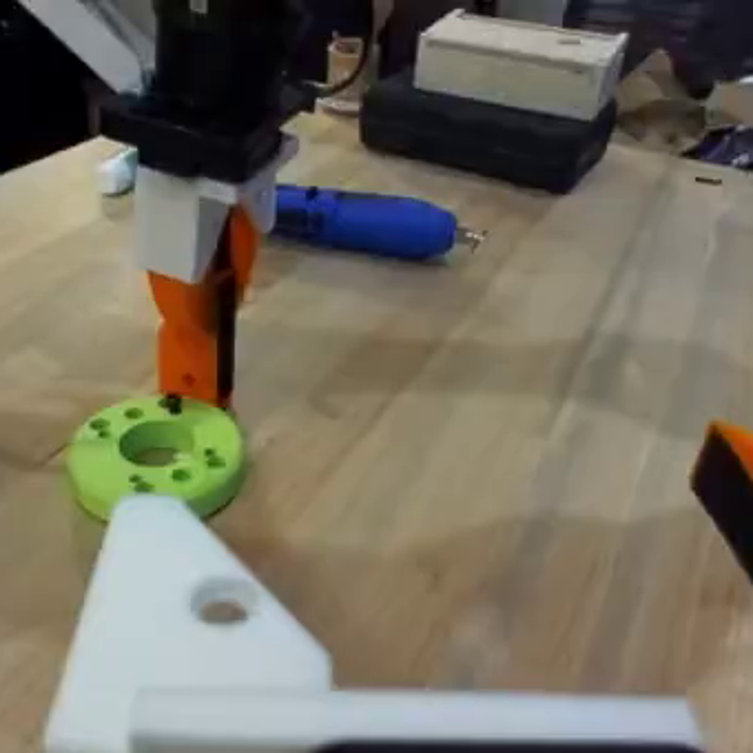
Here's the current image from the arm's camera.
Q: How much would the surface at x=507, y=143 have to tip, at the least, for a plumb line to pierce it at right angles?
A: approx. 89°
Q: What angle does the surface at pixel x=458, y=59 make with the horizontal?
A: approx. 87°
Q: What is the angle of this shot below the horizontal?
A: approx. 34°
